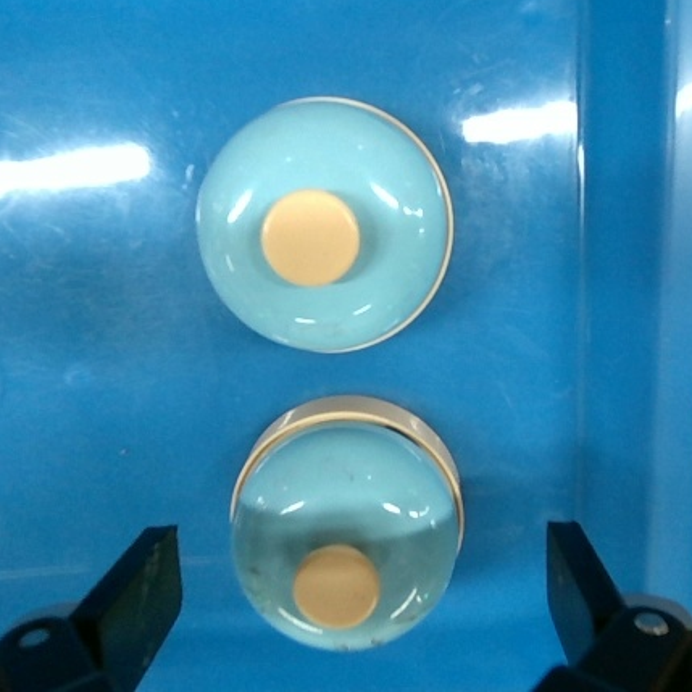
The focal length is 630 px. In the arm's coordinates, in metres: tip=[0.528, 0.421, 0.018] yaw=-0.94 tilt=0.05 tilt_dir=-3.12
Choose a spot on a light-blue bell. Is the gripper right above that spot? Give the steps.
Light-blue bell: at (347, 523)
Going straight down, the gripper lands at: (362, 534)
Error right in the picture ≈ -0.002 m
Error up in the picture ≈ 0.013 m
Picture right, in the arm's axes = (cos(yaw), sin(yaw)) = (cos(-0.94), sin(-0.94)) = (0.590, -0.808)
Picture up, in the arm's axes = (-sin(yaw), cos(yaw)) = (0.808, 0.590)
Move = error right × picture right + error up × picture up = -0.002 × (0.590, -0.808) + 0.013 × (0.808, 0.590) = (0.009, 0.009) m
Goal = tip + move = (0.528, 0.421) + (0.009, 0.009) = (0.537, 0.430) m
Distance to move = √(0.009² + 0.009²) = 0.013 m
Lined up (within 0.02 m)? 0.013 < 0.02, so yes
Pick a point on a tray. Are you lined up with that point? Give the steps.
Tray: at (658, 241)
Going straight down, the gripper lands at: (362, 534)
Error right in the picture ≈ 0.070 m
Error up in the picture ≈ 0.077 m
Picture right, in the arm's axes = (cos(yaw), sin(yaw)) = (cos(-0.94), sin(-0.94)) = (0.590, -0.808)
Picture up, in the arm's axes = (-sin(yaw), cos(yaw)) = (0.808, 0.590)
Move = error right × picture right + error up × picture up = 0.070 × (0.590, -0.808) + 0.077 × (0.808, 0.590) = (0.104, -0.011) m
Goal = tip + move = (0.528, 0.421) + (0.104, -0.011) = (0.632, 0.410) m
Distance to move = √(0.104² + (-0.011)²) = 0.105 m
Lined up (within 0.02 m)? 0.105 ≥ 0.02, so no
